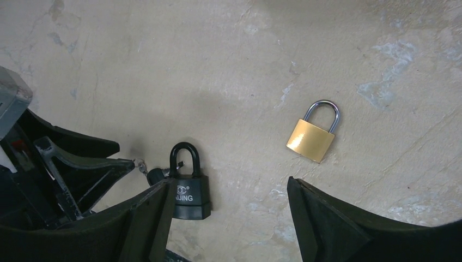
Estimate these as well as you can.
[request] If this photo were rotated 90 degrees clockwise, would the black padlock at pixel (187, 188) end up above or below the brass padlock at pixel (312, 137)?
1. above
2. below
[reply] 1. above
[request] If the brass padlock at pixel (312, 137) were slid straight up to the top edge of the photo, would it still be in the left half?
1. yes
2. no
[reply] 2. no
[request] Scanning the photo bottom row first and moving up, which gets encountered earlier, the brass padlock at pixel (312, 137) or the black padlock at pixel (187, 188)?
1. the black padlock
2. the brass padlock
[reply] 1. the black padlock
